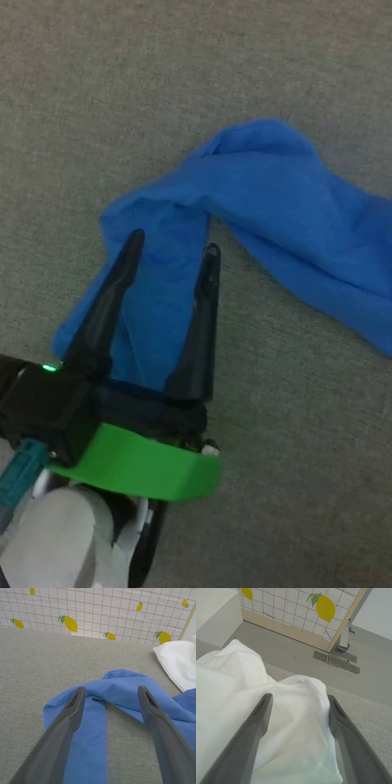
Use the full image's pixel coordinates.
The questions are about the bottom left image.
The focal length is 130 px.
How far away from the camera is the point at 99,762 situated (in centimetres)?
12.2

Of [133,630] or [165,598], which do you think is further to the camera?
[133,630]

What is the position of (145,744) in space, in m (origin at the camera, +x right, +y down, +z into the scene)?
(0.051, 0.062, 0.140)

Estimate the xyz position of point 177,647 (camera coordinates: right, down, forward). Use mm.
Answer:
(163, -78, 257)

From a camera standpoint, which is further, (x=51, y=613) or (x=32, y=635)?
(x=51, y=613)

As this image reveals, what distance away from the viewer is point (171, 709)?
0.140 metres

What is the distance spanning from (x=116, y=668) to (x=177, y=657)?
0.407 ft

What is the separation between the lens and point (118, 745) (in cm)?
13.8

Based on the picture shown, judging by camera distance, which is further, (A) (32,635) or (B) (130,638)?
(B) (130,638)

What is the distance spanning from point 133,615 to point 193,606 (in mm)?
316

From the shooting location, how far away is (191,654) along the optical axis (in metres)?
0.247

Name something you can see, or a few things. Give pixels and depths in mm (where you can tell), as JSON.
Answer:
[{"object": "lemon-patterned tile panel", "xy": [96, 609], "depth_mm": 731}, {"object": "blue sleeve", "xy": [124, 683]}]

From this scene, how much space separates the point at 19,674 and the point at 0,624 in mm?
916

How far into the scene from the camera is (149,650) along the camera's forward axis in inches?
11.99

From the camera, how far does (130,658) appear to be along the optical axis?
10.41 inches

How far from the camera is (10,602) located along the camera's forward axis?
30.06 inches

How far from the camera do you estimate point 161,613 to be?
69.1cm

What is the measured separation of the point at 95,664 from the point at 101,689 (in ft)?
0.306
